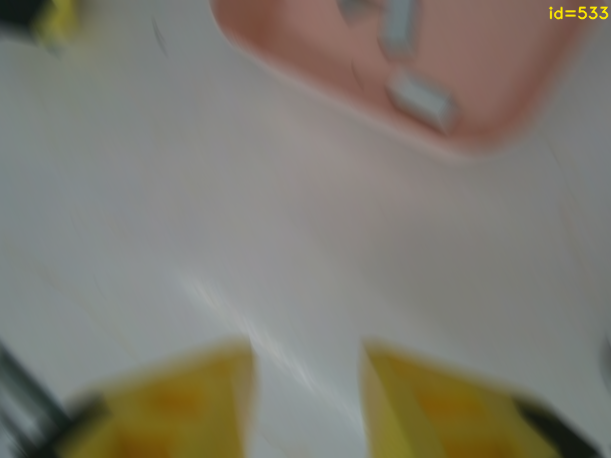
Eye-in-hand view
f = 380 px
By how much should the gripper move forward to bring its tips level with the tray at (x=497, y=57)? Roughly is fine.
11 centimetres.
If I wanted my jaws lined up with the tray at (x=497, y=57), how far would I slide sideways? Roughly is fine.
Right: 8 centimetres.
